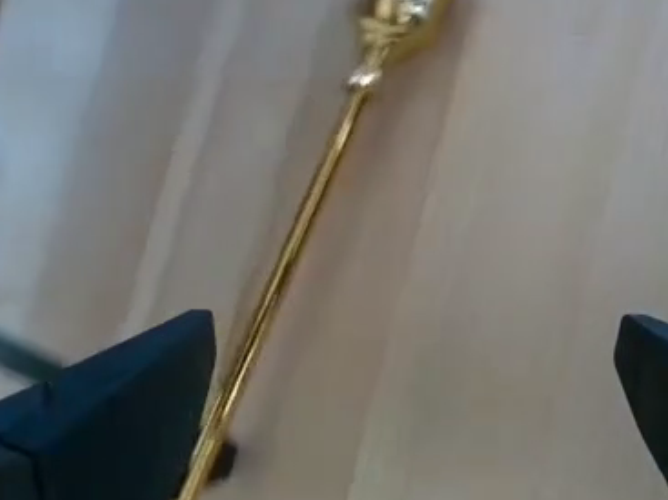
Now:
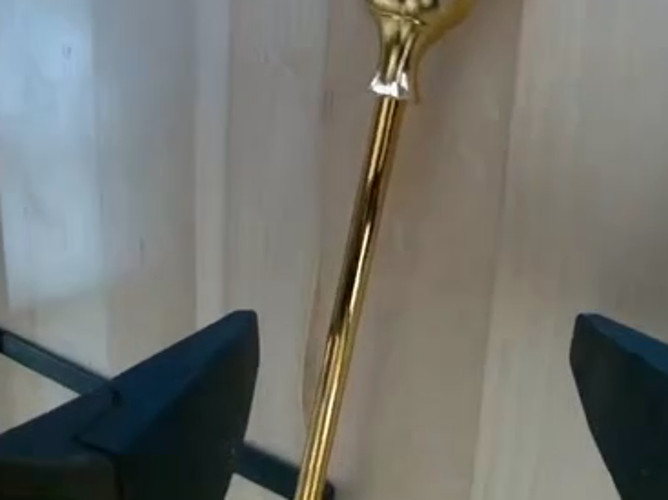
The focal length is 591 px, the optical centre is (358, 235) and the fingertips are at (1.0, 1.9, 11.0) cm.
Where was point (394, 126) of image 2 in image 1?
[359, 114]
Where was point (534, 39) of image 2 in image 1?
[460, 86]
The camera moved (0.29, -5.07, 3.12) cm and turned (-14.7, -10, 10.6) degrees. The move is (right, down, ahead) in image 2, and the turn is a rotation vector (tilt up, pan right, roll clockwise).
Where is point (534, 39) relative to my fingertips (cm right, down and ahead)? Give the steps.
Match in image 1: (460, 86)
Lens distortion: small
Without the rotation = (460, 86) rotated by (14.7, 10, -10.6) degrees = (539, -132)
Disparity in y = -132 − 39 = -171 px
Pixels from centre = -132 − 235 = -367 px
Depth = (focal length × move down − pixels from centre × move ahead) ÷ disparity = (591 × (-5.07) − (-367) × 3.12) ÷ (-171) = (-2996.37 − (-1145.04)) ÷ (-171) = -1851.33 ÷ (-171) = 10.8 cm
Right of the camera = (x − centre x) × depth ÷ focal length = (534 − 358) × 10.8 ÷ 591 = 3.2 cm
Down from the camera = (y − centre y) × depth ÷ focal length = (39 − 235) × 10.8 ÷ 591 = -3.6 cm
From the fingertips = (right, down, depth) − fingertips = (3.2, -3.6, 10.8) − (1.0, 1.9, 11.0) = (2.2, -5.5, -0.2) cm
Between the fingers? no
